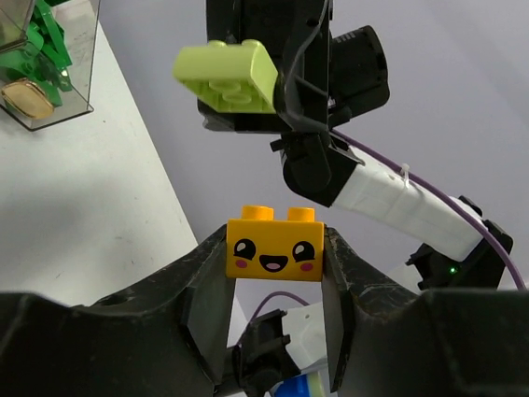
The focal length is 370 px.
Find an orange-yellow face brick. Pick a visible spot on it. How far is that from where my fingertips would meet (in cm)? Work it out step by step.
Where the fingertips would meet: pixel (278, 233), depth ~ 14.9 cm
Orange-yellow face brick: pixel (266, 248), depth ~ 11.9 cm
Forward = object depth - fingertip depth = 11.9 - 14.9 = -3.0 cm
Right of the fingertips ~ -0.3 cm
Down from the fingertips ~ 0.2 cm
Distance = sqrt(forward**2 + right**2 + down**2) = sqrt((-3.0)**2 + (-0.3)**2 + 0.2**2) = 3.0 cm
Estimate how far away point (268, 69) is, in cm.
15.7
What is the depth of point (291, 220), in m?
0.128
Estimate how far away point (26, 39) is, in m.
0.285
